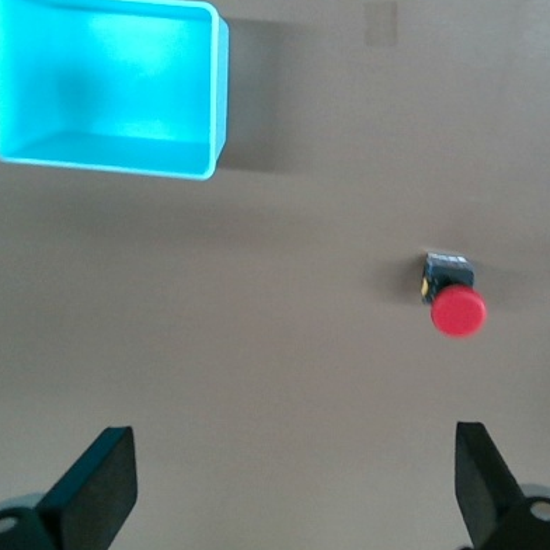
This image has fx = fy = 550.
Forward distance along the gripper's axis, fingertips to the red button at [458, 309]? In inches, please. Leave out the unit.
8.5
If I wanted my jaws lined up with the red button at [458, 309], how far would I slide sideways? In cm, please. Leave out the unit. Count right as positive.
9.7
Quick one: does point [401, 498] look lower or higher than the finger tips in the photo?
lower
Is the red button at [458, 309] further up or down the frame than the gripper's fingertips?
up
